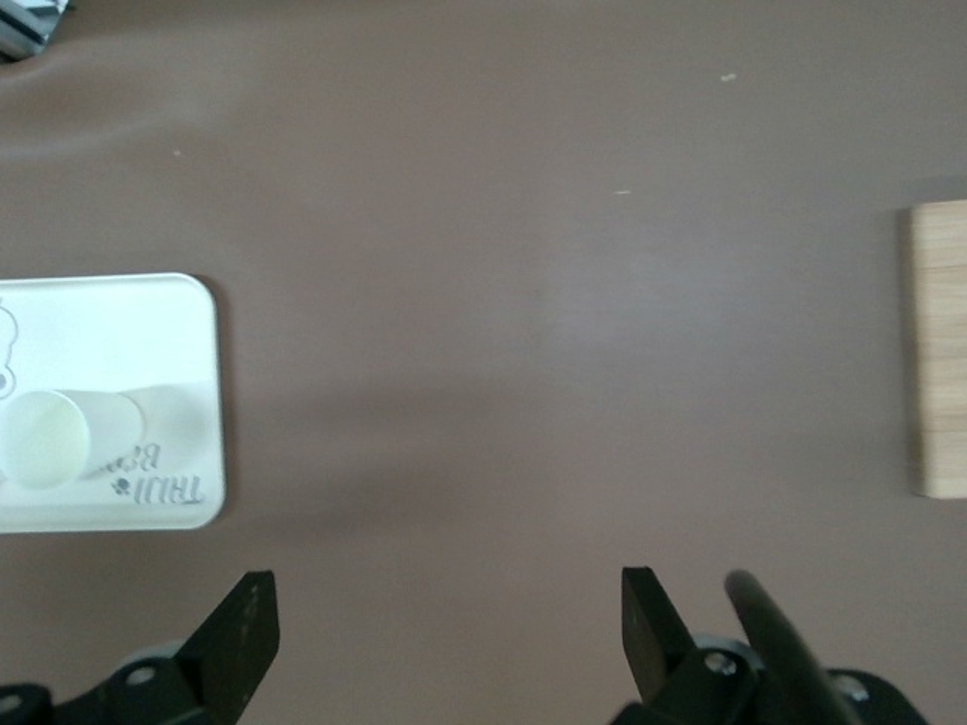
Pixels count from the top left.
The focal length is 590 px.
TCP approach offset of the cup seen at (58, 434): 29.5 centimeters
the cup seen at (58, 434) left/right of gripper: left
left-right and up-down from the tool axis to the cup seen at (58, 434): left: 32.5 centimeters, then down: 2.9 centimeters
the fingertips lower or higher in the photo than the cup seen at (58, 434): lower
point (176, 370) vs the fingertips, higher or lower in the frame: higher
